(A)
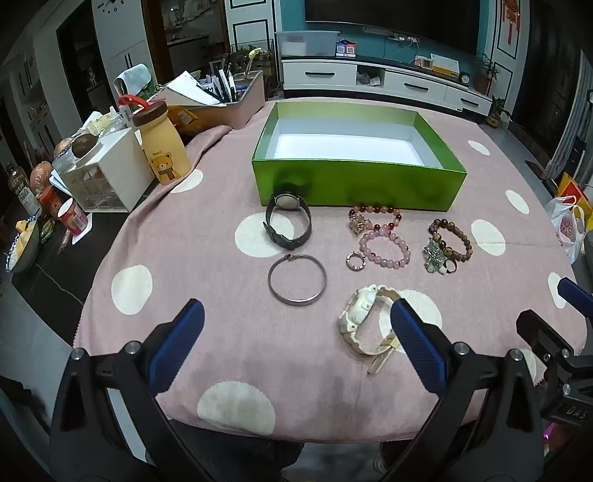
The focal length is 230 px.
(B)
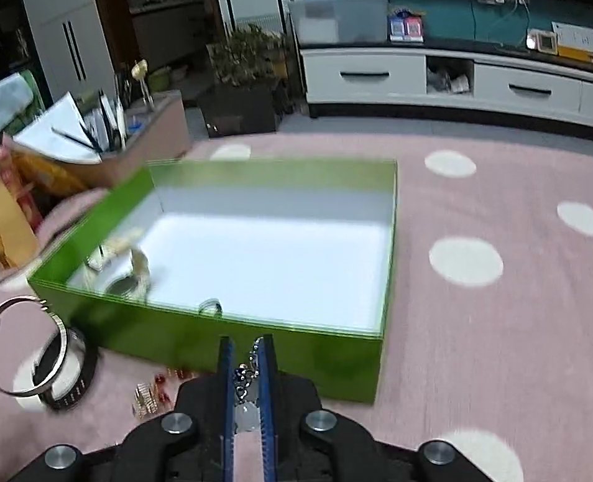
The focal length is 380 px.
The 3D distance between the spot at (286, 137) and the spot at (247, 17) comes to 1.733m.
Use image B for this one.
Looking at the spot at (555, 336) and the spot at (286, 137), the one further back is the spot at (286, 137).
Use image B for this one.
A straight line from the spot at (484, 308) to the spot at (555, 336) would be 0.068m long.
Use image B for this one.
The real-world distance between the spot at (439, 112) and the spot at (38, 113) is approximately 1.710m.
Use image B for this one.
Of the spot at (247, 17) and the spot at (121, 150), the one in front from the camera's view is the spot at (121, 150).
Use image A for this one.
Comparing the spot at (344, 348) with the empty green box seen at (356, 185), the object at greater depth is the empty green box seen at (356, 185).
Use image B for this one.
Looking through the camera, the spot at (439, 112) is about 1.735m away.
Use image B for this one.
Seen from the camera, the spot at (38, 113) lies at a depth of 0.596m.
